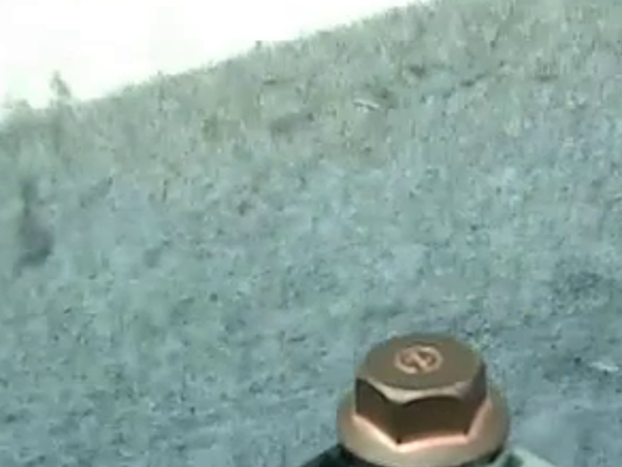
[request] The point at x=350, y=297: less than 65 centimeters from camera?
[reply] Yes.
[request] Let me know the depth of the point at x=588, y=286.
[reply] 27.7 centimeters.
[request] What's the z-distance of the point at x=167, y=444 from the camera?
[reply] 30.0 centimeters.
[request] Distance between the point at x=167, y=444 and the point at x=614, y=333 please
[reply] 14.0 centimeters.
